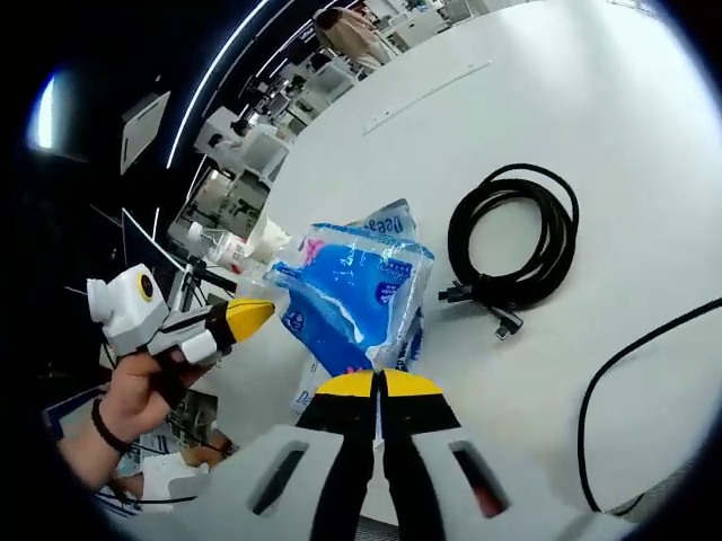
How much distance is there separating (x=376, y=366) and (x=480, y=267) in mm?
108

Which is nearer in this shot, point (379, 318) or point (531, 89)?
point (379, 318)

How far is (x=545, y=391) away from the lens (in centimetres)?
9.7

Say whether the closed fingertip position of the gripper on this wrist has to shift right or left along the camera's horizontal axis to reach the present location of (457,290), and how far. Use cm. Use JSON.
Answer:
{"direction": "right", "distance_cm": 4.6}

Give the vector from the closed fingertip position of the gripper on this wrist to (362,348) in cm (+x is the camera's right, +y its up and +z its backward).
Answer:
(-1.6, 1.3, 1.4)

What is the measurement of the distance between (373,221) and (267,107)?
12.670 ft

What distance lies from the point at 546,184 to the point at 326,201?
1.096ft

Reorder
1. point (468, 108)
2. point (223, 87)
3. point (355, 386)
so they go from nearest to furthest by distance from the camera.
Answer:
1. point (355, 386)
2. point (468, 108)
3. point (223, 87)

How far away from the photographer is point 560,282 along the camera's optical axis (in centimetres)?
11.4

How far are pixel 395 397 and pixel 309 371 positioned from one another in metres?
0.165

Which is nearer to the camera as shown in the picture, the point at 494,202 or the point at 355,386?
the point at 355,386

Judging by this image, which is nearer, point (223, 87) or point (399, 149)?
point (399, 149)

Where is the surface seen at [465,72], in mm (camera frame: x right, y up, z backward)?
(169, 345, -303)

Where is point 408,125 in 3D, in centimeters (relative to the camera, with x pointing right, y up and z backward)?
(5.9, 22.0, -33.3)

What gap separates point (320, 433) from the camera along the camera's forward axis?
0.192ft

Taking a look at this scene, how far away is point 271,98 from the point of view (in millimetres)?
2728

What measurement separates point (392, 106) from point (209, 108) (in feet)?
16.092

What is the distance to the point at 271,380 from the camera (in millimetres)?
282

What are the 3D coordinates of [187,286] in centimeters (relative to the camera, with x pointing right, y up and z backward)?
(-41.9, -5.4, -42.1)

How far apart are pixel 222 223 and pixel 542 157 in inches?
204.29

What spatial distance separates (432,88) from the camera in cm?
34.7

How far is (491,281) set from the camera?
141 millimetres

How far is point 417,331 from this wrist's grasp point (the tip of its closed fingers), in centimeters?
4.9

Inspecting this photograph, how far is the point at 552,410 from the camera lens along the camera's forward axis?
88 millimetres

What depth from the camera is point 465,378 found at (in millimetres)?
137

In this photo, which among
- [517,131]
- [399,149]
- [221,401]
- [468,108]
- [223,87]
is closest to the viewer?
[517,131]

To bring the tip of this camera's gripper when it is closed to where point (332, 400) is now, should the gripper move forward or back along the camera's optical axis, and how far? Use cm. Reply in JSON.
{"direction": "back", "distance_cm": 4.8}
